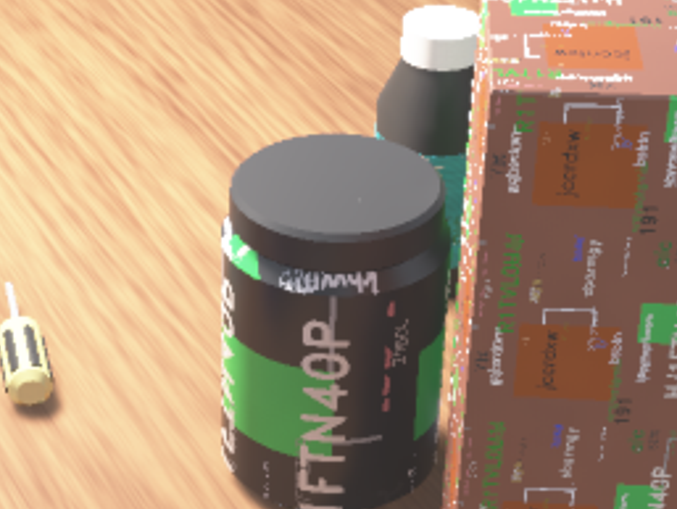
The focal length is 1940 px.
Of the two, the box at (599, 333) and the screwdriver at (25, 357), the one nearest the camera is the box.
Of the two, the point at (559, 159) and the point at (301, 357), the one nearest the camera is the point at (559, 159).
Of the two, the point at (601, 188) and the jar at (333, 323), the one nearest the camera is the point at (601, 188).
